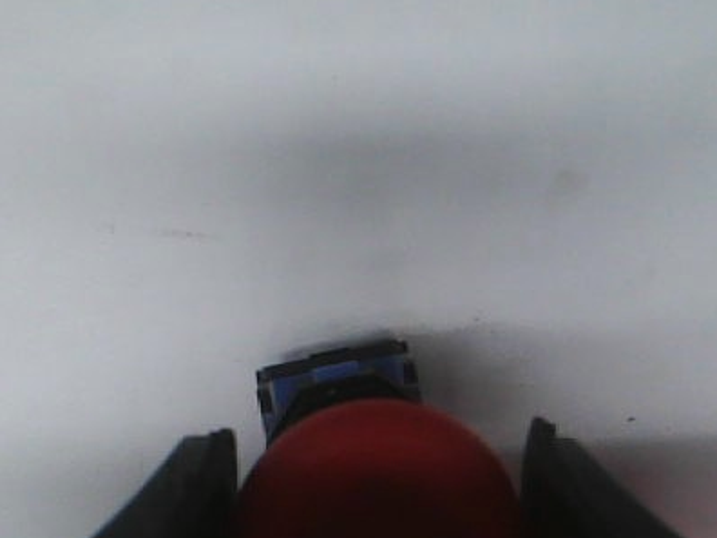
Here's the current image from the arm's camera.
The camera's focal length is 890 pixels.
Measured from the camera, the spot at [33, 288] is 18.8 cm away.
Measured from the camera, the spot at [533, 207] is 19.5 cm away.
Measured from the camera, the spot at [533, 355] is 19.5 cm away.
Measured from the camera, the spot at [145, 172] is 19.0 cm away.
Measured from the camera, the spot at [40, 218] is 18.8 cm away.
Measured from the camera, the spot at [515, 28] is 19.5 cm away.
